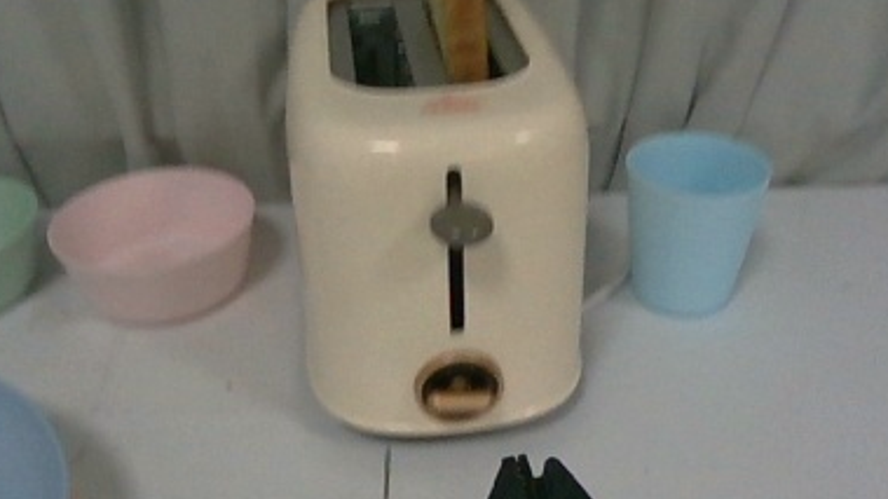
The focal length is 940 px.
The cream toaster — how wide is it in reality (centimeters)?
roughly 12.7 cm
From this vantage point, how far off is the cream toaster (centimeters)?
roughly 37.6 cm
